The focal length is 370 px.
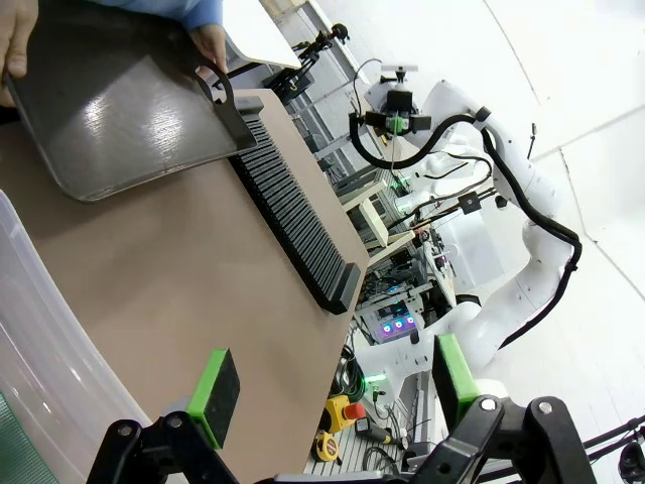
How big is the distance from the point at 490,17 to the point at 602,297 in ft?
10.30

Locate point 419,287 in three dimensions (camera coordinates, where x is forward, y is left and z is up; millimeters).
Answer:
(2782, -762, -316)

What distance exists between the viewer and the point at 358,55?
366.5cm

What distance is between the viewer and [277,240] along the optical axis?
27.31 inches

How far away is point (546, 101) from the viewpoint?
3307 mm

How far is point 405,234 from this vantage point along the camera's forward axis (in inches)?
87.84

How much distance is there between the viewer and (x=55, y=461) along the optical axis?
210 millimetres

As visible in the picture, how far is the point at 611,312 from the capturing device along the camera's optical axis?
8.781ft

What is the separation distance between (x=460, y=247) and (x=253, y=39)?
202.1cm

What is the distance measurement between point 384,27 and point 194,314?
398.3 centimetres

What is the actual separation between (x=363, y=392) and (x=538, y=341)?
293.5cm

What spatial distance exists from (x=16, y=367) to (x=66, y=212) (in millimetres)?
175

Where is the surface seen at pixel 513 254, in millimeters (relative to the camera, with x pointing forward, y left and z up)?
(3983, -2293, -87)

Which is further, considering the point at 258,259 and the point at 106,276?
the point at 258,259

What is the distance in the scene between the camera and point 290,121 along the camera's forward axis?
1.00m

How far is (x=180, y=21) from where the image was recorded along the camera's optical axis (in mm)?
552

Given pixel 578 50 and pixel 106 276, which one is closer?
pixel 106 276

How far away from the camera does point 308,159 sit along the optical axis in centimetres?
100.4

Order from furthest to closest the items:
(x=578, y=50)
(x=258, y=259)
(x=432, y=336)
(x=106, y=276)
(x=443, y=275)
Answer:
(x=578, y=50)
(x=443, y=275)
(x=432, y=336)
(x=258, y=259)
(x=106, y=276)

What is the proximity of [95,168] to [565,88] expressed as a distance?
443.2 cm

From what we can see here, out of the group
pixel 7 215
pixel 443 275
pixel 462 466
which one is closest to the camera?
pixel 462 466

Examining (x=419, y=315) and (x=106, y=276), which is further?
(x=419, y=315)

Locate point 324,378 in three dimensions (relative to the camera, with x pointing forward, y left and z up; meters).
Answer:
(0.634, -0.003, -0.237)
